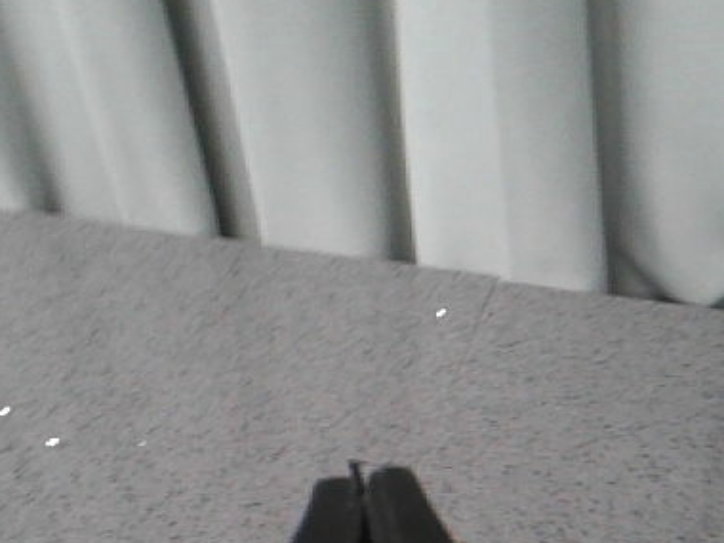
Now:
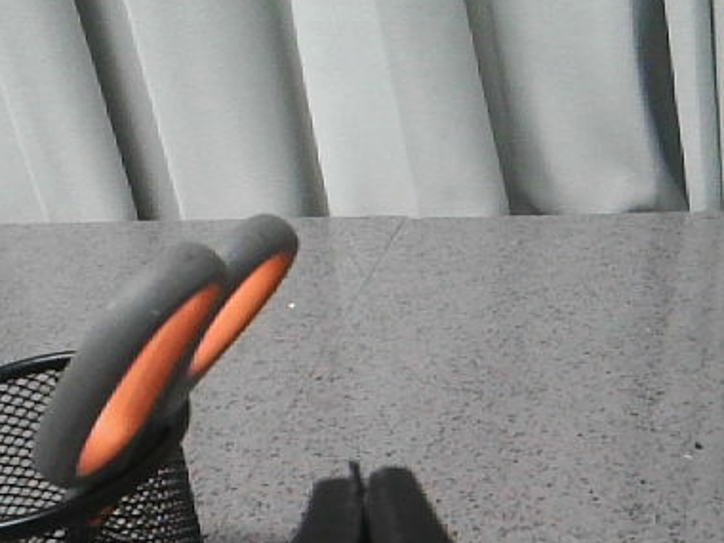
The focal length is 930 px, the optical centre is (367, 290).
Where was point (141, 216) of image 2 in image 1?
[223, 231]
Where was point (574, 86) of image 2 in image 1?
[697, 170]
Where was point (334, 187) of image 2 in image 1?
[425, 234]
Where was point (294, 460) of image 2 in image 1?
out of view
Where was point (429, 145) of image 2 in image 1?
[532, 219]
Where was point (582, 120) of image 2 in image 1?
[699, 204]
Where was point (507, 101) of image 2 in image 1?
[621, 173]
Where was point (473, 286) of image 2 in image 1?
[566, 411]
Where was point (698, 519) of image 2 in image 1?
out of view
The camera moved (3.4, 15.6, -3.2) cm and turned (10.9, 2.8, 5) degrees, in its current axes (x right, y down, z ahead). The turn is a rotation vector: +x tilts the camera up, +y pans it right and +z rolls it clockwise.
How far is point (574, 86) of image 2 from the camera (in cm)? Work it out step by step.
Match in image 1: (697, 170)
Lens distortion: small
With the camera's turn undone = (697, 170) rotated by (-10.9, -2.8, -5) degrees = (640, 322)
Disparity in y = 322 - 86 = 236 px
Pixels from centre = 322 - 290 = 32 px
Depth = (focal length * move down - pixels from centre * move ahead) / disparity = (930 * 15.6 - 32 * (-3.2)) / 236 = (14508 - (-102.4)) / 236 = 14610.4 / 236 = 61.9 cm
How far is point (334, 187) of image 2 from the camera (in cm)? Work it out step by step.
Match in image 1: (425, 234)
Lens distortion: small
With the camera's turn undone = (425, 234) rotated by (-10.9, -2.8, -5) degrees = (382, 409)
Disparity in y = 409 - 187 = 222 px
Pixels from centre = 409 - 290 = 119 px
Depth = (focal length * move down - pixels from centre * move ahead) / disparity = (930 * 15.6 - 119 * (-3.2)) / 222 = (14508 - (-380.8)) / 222 = 14888.8 / 222 = 67.1 cm
